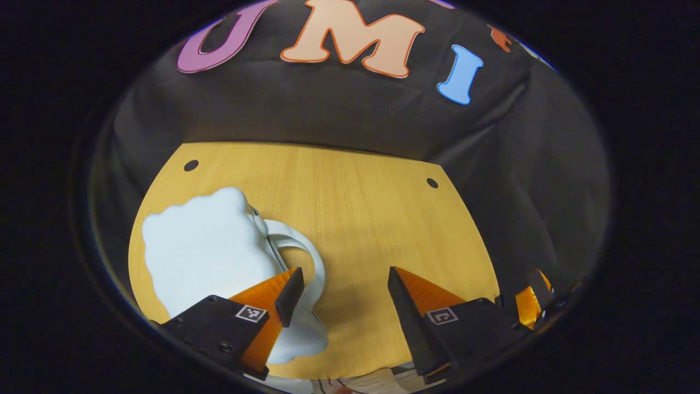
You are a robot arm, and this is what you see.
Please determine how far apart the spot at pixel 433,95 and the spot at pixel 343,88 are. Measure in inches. Close to 11.2 inches.
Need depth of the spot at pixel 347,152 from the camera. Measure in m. I'd say 0.588 meters.
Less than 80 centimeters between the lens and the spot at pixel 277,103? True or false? true
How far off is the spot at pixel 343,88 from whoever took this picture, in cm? It's 38.2 centimeters away.
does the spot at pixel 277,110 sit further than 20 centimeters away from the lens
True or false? true
